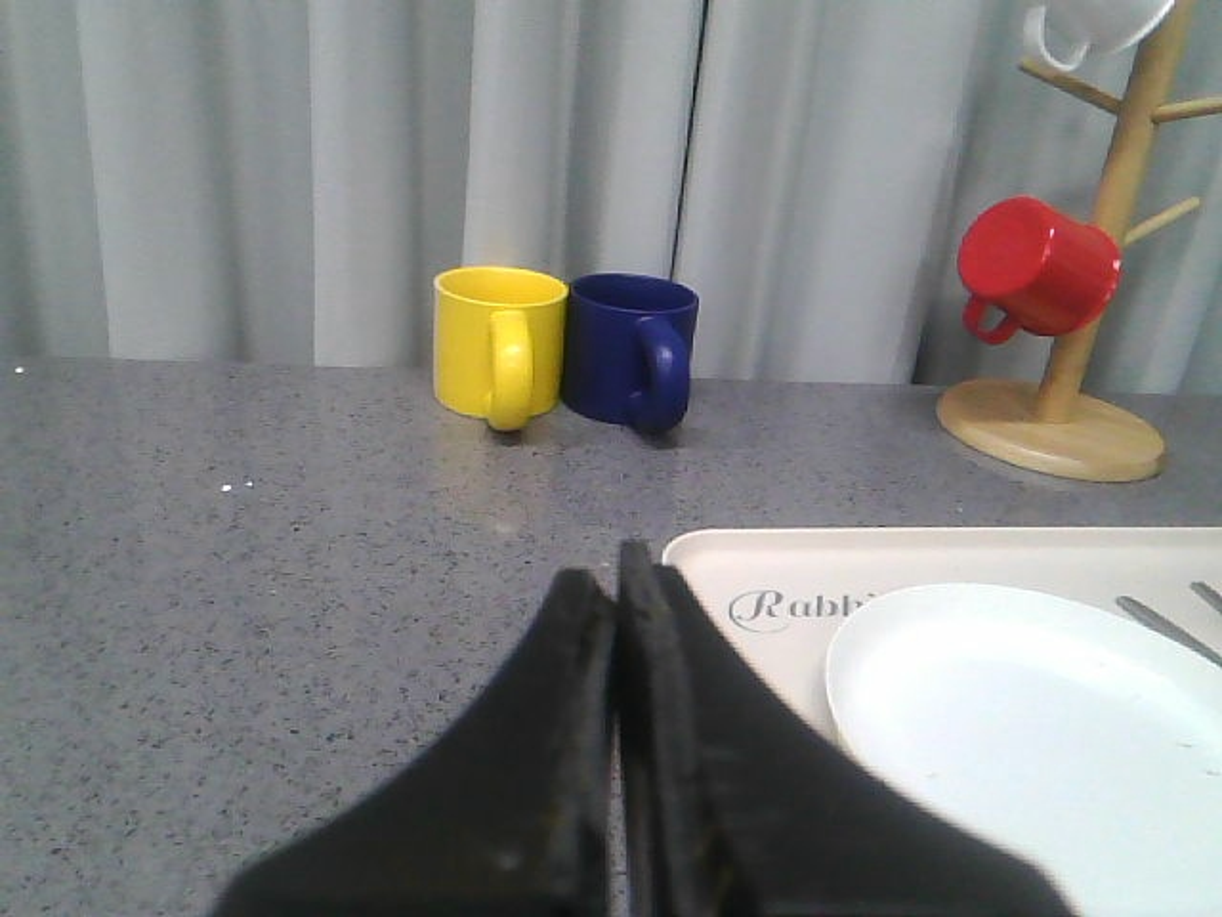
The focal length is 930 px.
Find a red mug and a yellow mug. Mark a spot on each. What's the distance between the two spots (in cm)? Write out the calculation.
Red mug: pixel (1033, 262), depth ≈ 55.6 cm
Yellow mug: pixel (499, 323), depth ≈ 57.3 cm
Difference across the image ≈ 32.0 cm
Depth difference = 57.3 - 55.6 = 1.7 cm
Straight-line distance = sqrt(difference across the image^2 + depth difference^2) = sqrt(32.0^2 + 1.7^2) = 32.0 cm
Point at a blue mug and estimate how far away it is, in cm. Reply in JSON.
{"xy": [631, 323], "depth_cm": 58.9}
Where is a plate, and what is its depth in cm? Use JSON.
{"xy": [1041, 721], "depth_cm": 38.6}
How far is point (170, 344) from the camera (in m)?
0.656
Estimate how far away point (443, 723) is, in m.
0.354
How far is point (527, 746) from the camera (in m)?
0.075
